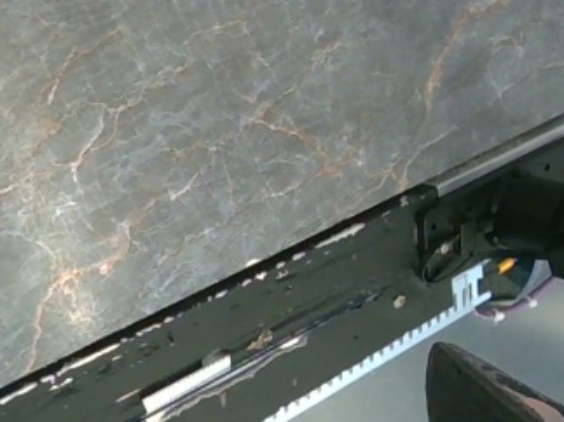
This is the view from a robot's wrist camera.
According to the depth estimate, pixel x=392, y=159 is 573 millimetres from the camera.
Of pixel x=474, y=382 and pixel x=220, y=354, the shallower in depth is pixel x=474, y=382.
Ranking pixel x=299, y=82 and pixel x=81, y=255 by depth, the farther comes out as pixel x=299, y=82.
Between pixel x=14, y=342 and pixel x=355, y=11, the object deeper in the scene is pixel x=355, y=11.
